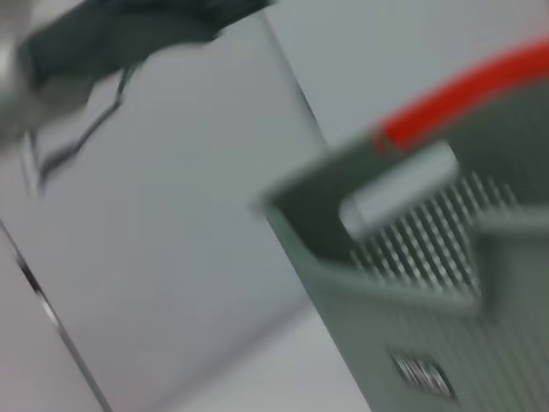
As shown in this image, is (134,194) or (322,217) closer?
(322,217)

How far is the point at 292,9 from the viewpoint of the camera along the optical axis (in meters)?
0.874

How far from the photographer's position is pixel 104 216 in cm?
87.4

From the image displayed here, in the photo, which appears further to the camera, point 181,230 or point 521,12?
point 181,230

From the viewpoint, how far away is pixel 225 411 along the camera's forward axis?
803 millimetres

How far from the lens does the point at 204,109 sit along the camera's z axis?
2.973 feet

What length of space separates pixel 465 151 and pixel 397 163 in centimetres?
6.0

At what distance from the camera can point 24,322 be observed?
852 millimetres

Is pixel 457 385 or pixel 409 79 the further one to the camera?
pixel 409 79

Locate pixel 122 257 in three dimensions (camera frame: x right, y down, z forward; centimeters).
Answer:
(-16.8, 5.7, 88.3)

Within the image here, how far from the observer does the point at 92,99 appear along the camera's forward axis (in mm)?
861

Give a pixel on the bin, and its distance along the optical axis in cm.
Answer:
(528,281), 28.8 cm

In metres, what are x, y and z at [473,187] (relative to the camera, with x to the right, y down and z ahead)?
(0.161, -0.015, 0.633)

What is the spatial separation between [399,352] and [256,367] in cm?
44.9

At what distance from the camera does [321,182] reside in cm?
58.7

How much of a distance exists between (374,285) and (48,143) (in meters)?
0.548

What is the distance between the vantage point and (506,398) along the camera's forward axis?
35.4cm

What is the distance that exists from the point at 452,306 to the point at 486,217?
67 millimetres
